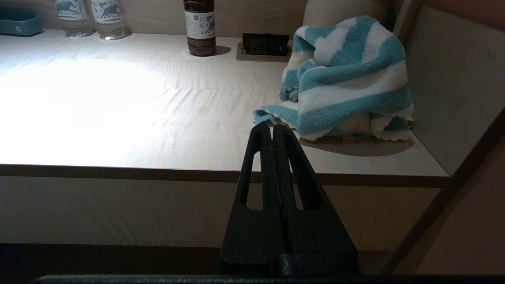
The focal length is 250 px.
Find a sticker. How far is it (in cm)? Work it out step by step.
Pixel: (200, 25)
Edges: (186, 25), (214, 25)
Span in pixels = 214 − 186 = 28 px
Actual span ≈ 6.0 cm
Depth = focal length × actual span / span in pixels = 250 × 6.0 / 28 = 53.6 cm
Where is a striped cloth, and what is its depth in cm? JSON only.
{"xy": [346, 97], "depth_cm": 30.1}
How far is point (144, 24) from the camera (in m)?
0.68
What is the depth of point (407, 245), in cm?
39.4
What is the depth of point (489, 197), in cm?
27.8
